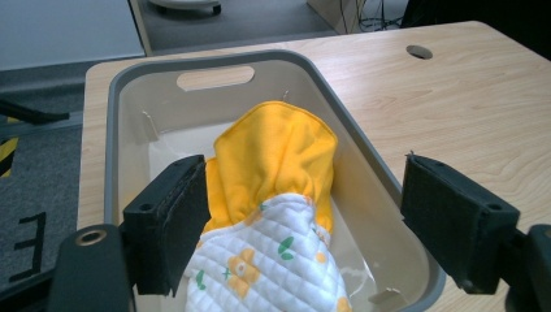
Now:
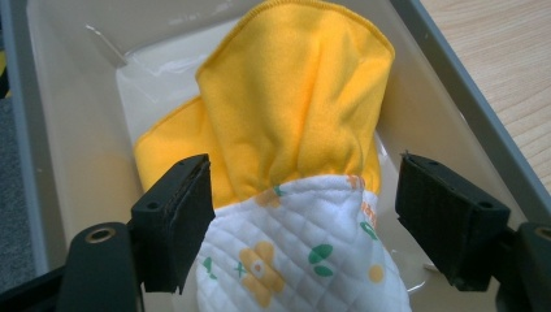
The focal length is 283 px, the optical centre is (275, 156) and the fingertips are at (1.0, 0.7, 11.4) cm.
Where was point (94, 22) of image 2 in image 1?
[148, 110]
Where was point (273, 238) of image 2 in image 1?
[254, 245]
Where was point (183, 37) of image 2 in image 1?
[200, 128]
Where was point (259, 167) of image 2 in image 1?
[249, 198]
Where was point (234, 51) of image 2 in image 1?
[242, 127]
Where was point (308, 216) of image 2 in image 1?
[279, 221]
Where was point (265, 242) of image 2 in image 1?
[248, 249]
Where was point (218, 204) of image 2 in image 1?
[217, 226]
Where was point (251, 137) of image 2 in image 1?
[246, 180]
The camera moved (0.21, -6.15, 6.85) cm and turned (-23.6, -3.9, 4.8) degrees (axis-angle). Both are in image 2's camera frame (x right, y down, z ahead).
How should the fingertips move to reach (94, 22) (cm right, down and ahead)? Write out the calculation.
Same point in image 1: (148, 110)
Lens distortion: small
Corrected for the turn = (148, 110) rotated by (23.6, 3.9, -4.8) degrees = (143, -10)
Disparity in x = 143 - 94 = 49 px
Pixels from centre = 143 - 275 = -132 px
Depth = (focal length * move right - pixels from centre * move ahead) / disparity = (283 * 0.21 - (-132) * 6.85) / 49 = (59.43 - (-904.2)) / 49 = 963.63 / 49 = 19.7 cm
Right of the camera: about -12.8 cm
Down from the camera: about -9.4 cm
Offset = (right, down, depth) - fingertips = (-12.8, -9.4, 19.7) - (1.0, 0.7, 11.4) = (-13.8, -10.1, 8.3) cm
Would closing now pinch that exact spot? no
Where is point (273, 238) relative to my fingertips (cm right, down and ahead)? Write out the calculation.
Same point in image 1: (254, 245)
Lens distortion: small
Corrected for the turn = (254, 245) rotated by (23.6, 3.9, -4.8) degrees = (276, 126)
Disparity in y = 126 - 238 = -112 px
Pixels from centre = 126 - 156 = -30 px
Depth = (focal length * move down - pixels from centre * move ahead) / disparity = (283 * (-6.15) - (-30) * 6.85) / (-112) = (-1740.45 - (-205.5)) / (-112) = -1534.95 / (-112) = 13.7 cm
Right of the camera = (x - centre x) * depth / focal length = (273 - 275) * 13.7 / 283 = -0.1 cm
Down from the camera = (y - centre y) * depth / focal length = (238 - 156) * 13.7 / 283 = 4.0 cm
Offset = (right, down, depth) - fingertips = (-0.1, 4.0, 13.7) - (1.0, 0.7, 11.4) = (-1.1, 3.3, 2.3) cm
Would closing now pinch that exact spot? no
